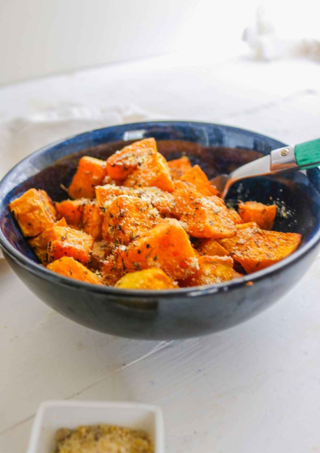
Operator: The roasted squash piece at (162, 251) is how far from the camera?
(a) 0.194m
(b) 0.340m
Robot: b
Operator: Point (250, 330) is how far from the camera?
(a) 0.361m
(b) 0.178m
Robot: a
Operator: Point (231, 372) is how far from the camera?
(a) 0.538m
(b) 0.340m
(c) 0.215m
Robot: b
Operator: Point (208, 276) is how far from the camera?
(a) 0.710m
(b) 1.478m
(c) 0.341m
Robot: c
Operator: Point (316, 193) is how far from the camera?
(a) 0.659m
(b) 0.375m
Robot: b
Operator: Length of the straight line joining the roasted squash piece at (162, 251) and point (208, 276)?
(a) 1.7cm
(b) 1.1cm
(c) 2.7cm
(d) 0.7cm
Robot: c
